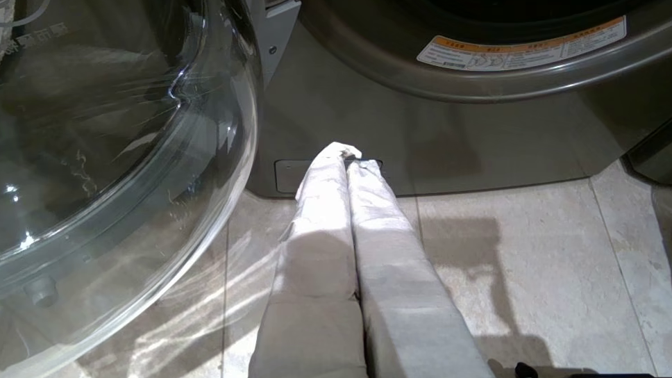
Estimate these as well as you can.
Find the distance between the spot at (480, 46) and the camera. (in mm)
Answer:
537 millimeters
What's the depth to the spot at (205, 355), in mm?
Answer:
668 millimeters
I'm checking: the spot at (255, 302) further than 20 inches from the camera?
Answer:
yep
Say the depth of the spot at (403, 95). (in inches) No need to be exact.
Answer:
22 inches
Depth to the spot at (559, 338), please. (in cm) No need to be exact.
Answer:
73 centimeters
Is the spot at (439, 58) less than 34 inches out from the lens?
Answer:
yep
